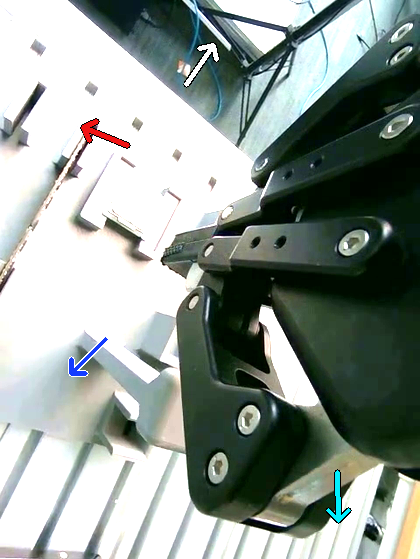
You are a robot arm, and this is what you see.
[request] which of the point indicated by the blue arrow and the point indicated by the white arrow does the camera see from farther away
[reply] The point indicated by the white arrow is farther.
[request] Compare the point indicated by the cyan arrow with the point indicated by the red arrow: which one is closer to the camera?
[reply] The closer one is the point indicated by the red arrow.
